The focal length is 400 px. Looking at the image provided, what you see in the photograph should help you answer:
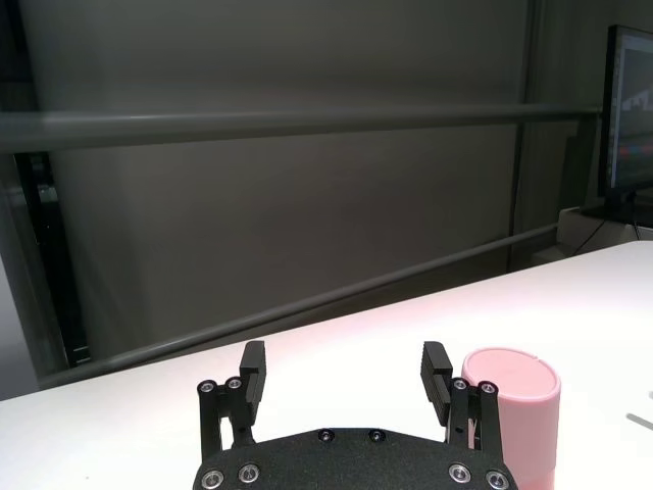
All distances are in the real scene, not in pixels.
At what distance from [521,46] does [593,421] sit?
1.26 m

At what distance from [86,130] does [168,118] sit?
0.341 feet

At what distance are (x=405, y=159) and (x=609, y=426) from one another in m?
0.86

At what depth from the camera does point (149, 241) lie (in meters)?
0.78

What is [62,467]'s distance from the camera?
0.898ft

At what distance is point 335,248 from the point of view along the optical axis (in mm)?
1023

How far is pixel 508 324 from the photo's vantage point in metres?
0.45

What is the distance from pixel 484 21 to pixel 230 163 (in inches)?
33.22

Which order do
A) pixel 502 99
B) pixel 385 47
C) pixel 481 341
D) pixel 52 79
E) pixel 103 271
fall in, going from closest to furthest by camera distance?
pixel 481 341 → pixel 52 79 → pixel 103 271 → pixel 385 47 → pixel 502 99

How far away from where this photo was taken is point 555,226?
1.20m

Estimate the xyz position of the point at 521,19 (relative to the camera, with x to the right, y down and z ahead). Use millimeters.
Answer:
(601, -678, 1196)

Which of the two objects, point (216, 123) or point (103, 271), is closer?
point (216, 123)

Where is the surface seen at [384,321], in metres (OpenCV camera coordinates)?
(0.071, 0.088, 0.462)

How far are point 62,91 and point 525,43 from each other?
1263 millimetres

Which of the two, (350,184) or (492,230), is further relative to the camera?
(492,230)

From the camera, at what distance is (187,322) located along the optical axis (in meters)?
0.86

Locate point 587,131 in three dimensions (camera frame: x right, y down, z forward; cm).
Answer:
(78.3, -33.6, 117.4)

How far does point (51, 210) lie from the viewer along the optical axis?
27.88 inches

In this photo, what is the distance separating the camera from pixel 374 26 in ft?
3.08

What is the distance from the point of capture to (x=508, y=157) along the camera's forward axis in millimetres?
1312

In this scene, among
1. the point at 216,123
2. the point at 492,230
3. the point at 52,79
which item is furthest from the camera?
the point at 492,230

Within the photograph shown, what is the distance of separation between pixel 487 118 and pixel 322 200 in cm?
41.6

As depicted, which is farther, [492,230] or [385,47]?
[492,230]
